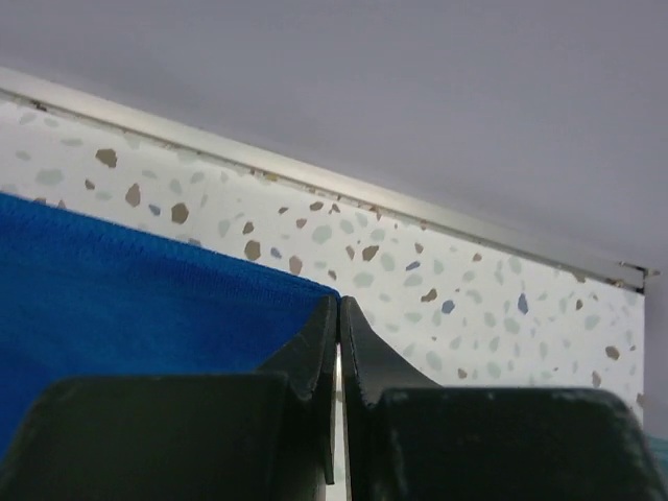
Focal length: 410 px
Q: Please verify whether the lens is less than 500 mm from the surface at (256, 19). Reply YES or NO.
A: YES
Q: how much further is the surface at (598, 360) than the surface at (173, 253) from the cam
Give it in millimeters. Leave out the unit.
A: 303
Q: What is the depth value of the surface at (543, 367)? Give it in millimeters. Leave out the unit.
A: 426
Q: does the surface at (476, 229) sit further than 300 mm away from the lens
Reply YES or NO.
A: YES
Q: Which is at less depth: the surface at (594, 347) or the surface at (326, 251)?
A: surface at (326, 251)
